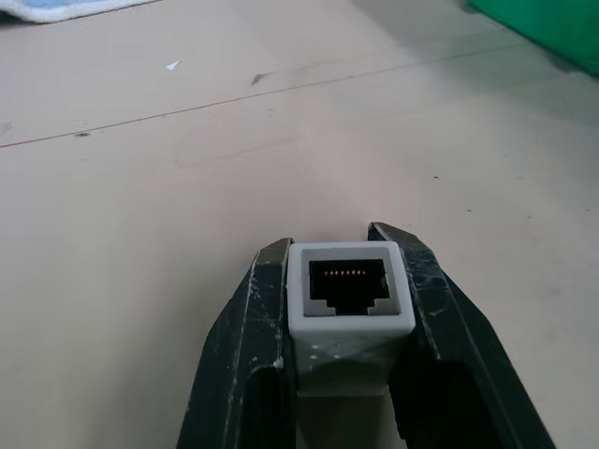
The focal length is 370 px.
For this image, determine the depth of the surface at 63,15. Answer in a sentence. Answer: The scene depth at the surface at 63,15 is 9.9 inches.
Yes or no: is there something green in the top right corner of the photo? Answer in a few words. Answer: Yes, there is.
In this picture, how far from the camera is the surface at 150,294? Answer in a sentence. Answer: From where the picture was taken, the surface at 150,294 is about 4.0 inches away.
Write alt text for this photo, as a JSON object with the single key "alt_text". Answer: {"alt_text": "Black gripper jaws holding a small white block with a socket and a row of metal contacts, above a pale, scuffed surface."}
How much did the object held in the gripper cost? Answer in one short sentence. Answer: The photo doesn't show its price, so I can't tell.
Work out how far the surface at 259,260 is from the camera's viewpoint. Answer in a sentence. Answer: The scene depth at the surface at 259,260 is 3.1 inches.
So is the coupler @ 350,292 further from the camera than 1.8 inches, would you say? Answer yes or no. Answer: yes
